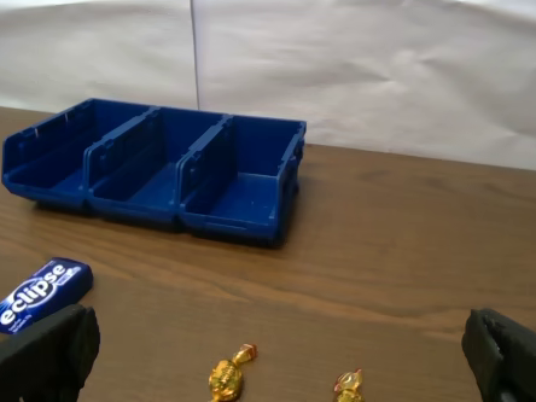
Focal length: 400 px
The distance from the fingertips to the blue tray at (x=223, y=168) is 37 centimeters.
In the pointing direction, the distance still to close between the jaws and the blue candy pack at (x=58, y=285) is 15 centimeters.
To be in line with the blue candy pack at (x=58, y=285), the fingertips should slide 18 centimeters left.
